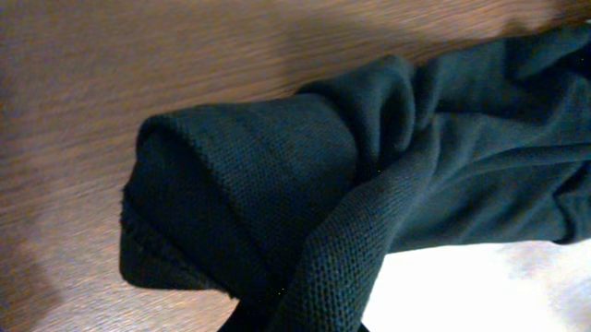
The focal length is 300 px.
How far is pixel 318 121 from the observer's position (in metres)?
0.126

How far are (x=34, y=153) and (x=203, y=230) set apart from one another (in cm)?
12.6

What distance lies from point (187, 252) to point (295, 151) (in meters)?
0.049

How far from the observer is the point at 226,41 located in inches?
6.91

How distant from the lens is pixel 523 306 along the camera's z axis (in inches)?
12.12

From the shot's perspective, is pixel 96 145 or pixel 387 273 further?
pixel 387 273

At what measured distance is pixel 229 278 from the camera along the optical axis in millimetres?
90

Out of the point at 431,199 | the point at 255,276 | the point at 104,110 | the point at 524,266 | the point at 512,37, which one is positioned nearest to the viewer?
the point at 255,276

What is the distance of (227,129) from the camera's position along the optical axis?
0.321ft

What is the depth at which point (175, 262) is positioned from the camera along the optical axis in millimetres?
92

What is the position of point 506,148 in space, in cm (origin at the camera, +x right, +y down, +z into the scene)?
(16.6, -1.4, 23.4)

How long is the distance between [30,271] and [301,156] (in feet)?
0.538

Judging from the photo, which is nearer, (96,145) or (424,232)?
(96,145)

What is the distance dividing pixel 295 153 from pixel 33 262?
0.522 ft

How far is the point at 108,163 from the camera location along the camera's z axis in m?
0.164

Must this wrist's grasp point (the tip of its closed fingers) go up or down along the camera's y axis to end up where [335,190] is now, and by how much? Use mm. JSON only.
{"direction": "up", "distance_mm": 24}

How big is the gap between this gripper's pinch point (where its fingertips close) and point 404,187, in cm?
5.8

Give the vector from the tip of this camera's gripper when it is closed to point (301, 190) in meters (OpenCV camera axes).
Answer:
(0.003, -0.025, 0.009)

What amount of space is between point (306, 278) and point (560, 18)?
0.341 m

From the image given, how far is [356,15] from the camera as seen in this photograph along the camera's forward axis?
200 mm

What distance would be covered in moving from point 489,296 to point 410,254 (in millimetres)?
115

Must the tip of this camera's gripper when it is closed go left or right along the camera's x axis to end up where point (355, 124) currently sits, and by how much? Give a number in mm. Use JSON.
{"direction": "right", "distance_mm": 29}

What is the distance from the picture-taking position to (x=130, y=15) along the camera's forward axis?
15.8 centimetres

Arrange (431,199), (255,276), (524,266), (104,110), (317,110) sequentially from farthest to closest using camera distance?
(524,266) > (431,199) > (104,110) > (317,110) > (255,276)

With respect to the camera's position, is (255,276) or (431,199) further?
(431,199)

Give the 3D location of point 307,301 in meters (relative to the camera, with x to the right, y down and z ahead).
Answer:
(0.002, 0.032, 0.070)

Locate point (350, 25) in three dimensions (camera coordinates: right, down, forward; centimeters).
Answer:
(3.6, -9.5, 20.0)
